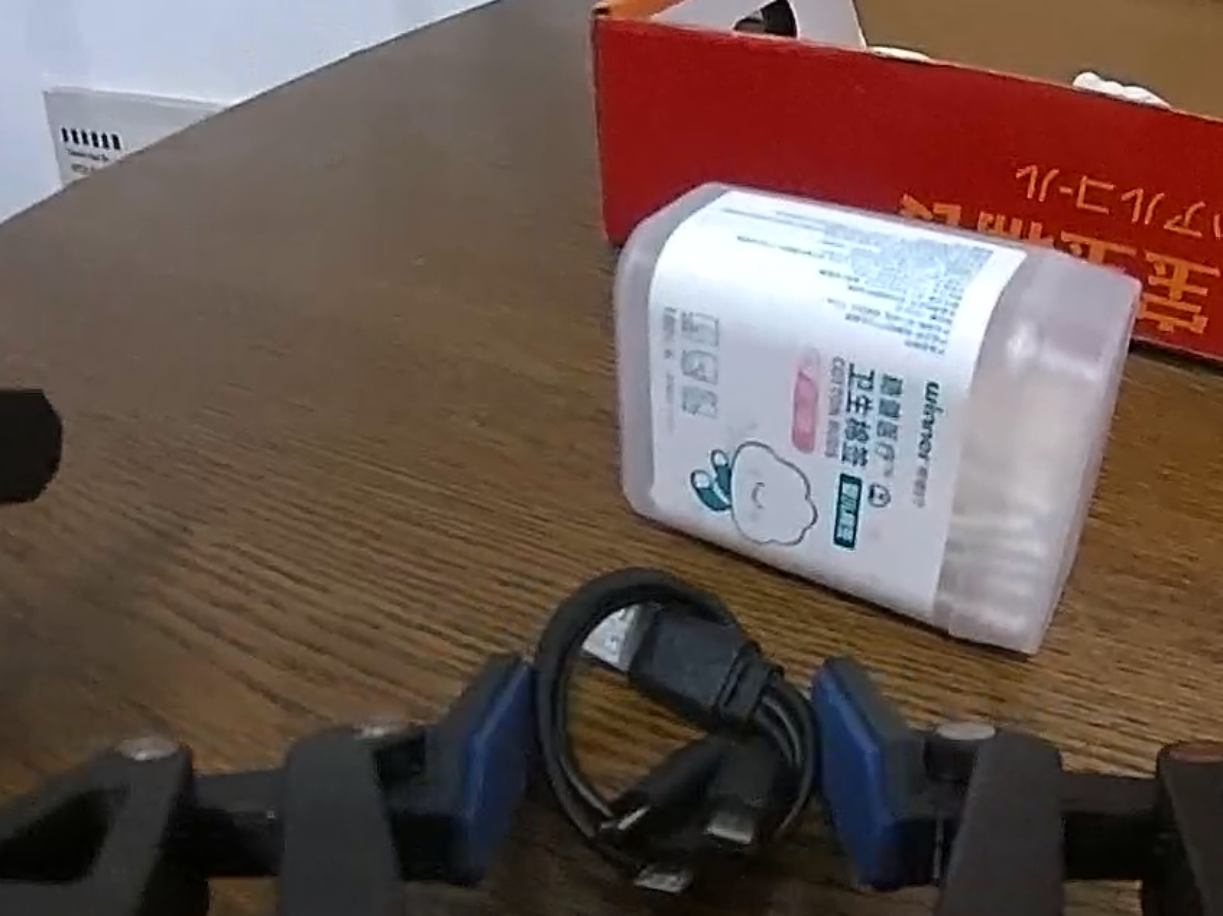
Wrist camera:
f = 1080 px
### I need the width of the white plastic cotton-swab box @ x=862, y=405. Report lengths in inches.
3

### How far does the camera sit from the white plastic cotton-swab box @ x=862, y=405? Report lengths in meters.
0.17

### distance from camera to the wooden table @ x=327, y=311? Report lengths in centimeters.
29

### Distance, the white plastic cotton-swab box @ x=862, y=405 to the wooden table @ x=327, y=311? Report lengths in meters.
0.18

